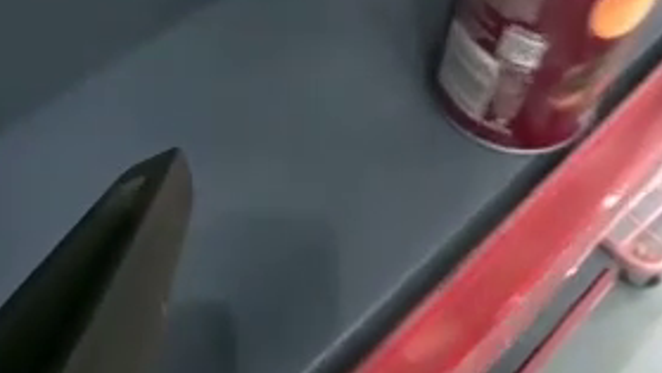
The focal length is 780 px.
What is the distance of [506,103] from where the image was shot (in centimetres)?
27.2

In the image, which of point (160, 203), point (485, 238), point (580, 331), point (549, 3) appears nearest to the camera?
point (160, 203)

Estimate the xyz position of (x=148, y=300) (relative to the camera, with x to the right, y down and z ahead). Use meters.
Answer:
(-0.025, 0.016, 0.112)

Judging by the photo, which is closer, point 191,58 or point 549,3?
point 549,3

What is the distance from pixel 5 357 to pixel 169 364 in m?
0.16

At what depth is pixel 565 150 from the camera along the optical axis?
0.30 meters

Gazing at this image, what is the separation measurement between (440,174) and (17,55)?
161 mm

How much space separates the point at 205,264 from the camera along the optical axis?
0.26 meters

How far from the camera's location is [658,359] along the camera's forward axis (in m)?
1.19

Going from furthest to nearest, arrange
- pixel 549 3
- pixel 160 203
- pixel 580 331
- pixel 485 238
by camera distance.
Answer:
pixel 580 331 → pixel 485 238 → pixel 549 3 → pixel 160 203

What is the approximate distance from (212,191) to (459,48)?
0.10m

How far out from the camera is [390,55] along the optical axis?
312 mm

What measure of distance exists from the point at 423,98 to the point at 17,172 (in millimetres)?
145

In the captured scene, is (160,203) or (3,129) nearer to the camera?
(160,203)

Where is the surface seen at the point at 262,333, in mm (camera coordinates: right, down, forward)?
(-21, 47, 251)

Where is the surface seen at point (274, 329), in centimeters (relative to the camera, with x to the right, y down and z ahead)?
(-1.7, 4.6, 25.2)

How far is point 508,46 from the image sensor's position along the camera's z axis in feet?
0.83

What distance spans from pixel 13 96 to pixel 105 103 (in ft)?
0.10

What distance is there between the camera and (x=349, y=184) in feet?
0.92

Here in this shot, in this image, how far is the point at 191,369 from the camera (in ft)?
0.80

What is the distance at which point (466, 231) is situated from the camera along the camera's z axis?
0.895 feet

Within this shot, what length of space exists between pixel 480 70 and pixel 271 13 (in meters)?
0.10

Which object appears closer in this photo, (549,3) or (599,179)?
(549,3)
